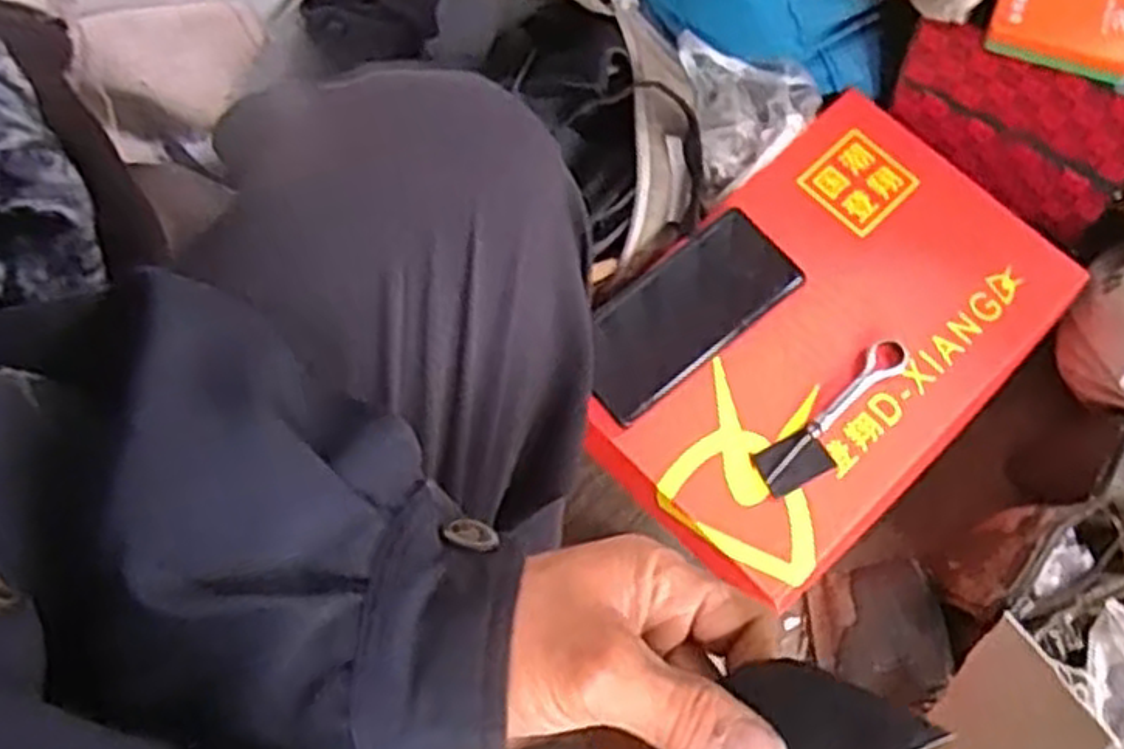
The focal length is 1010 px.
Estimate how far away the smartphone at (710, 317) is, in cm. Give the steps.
Opposite edges: (593, 397), (777, 246)
Physical size across the line of sight ≈ 16.1 cm
Size in the image = √((777 − 593)² + (397 − 246)²) = 238 px
Depth = focal length × physical size / size in the image = 1010 × 16.1 / 238 = 68.3 cm
